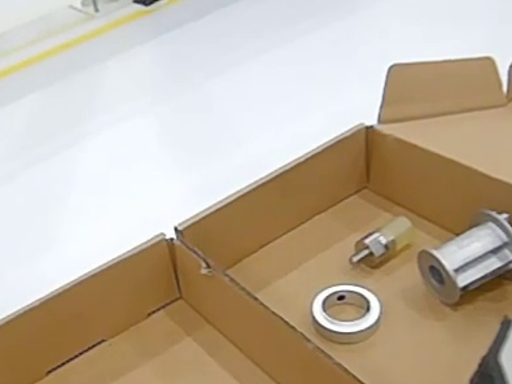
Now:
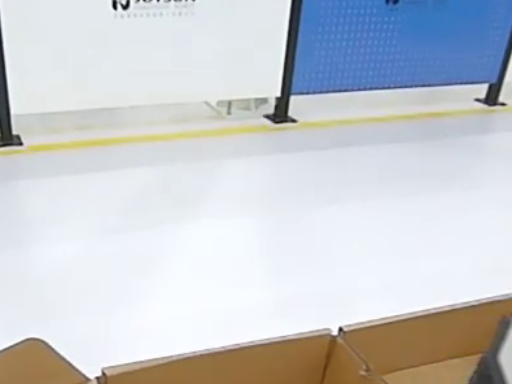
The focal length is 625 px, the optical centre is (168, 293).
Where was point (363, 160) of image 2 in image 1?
[245, 15]
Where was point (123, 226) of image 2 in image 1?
[22, 166]
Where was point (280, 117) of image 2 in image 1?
out of view
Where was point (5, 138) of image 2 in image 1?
out of view
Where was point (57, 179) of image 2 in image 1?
out of view
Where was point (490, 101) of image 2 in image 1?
out of view
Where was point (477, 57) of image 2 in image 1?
out of view
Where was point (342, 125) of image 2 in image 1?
out of view
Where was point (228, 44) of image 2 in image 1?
out of view
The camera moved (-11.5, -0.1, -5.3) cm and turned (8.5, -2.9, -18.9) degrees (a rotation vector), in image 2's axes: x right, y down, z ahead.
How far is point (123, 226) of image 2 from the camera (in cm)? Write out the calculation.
Same point in image 1: (22, 166)
Lens distortion: small
Corrected for the turn = (22, 166) rotated by (-8.5, 2.9, 18.9) degrees = (90, 226)
Disparity in x = 90 - 123 = -33 px
Pixels from centre = 90 - 168 = -78 px
Depth = (focal length * move right - pixels from centre * move ahead) / disparity = (625 * (-11.5) - (-78) * (-5.3)) / (-33) = (-7187.5 - 413.4) / (-33) = -7600.9 / (-33) = 230.3 cm
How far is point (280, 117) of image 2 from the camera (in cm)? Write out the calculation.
Same point in image 1: out of view, so can't triangulate
Estimated depth ~ 328.5 cm
